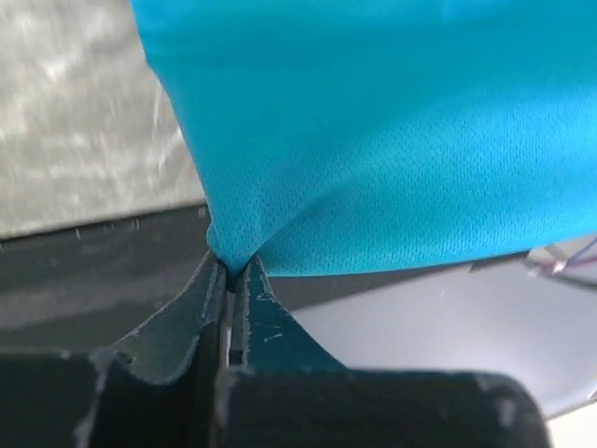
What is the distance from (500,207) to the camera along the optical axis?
16.2 cm

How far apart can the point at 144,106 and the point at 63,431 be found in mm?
250

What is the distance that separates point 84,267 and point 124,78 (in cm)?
12.3

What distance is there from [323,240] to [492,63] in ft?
0.364

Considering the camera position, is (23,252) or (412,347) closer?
(23,252)

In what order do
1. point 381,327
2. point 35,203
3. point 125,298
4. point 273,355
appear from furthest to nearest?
point 381,327, point 125,298, point 35,203, point 273,355

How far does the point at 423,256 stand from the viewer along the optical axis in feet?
0.506

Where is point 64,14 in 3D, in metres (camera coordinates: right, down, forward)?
(-0.103, -0.093, 0.218)

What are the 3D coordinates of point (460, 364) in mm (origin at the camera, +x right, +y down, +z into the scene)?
(183, 159, 612)

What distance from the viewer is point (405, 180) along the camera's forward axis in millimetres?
156

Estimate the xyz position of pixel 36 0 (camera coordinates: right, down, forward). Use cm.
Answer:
(-11.2, -9.5, 21.0)

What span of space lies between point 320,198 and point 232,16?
11.4 cm

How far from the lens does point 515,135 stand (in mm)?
176

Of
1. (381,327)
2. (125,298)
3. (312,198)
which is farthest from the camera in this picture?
(381,327)

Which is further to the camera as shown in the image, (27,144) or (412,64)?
(27,144)

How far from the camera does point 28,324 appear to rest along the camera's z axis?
31.6 centimetres

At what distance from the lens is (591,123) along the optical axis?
0.187 metres

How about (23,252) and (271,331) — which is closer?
(271,331)

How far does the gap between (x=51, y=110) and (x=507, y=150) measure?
0.202 metres

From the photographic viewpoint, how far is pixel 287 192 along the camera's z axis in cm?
14.3

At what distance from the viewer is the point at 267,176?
0.144 meters

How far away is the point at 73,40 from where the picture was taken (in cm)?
22.7

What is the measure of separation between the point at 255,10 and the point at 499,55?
10.1cm
